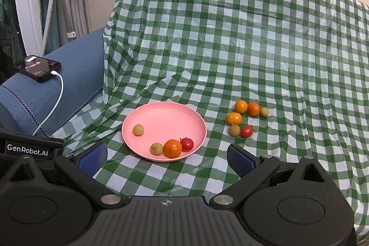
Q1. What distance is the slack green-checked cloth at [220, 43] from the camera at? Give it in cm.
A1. 68.3

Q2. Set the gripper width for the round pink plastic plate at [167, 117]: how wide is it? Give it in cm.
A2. 19.6

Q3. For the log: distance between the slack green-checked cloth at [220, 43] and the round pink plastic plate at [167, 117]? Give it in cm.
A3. 37.8

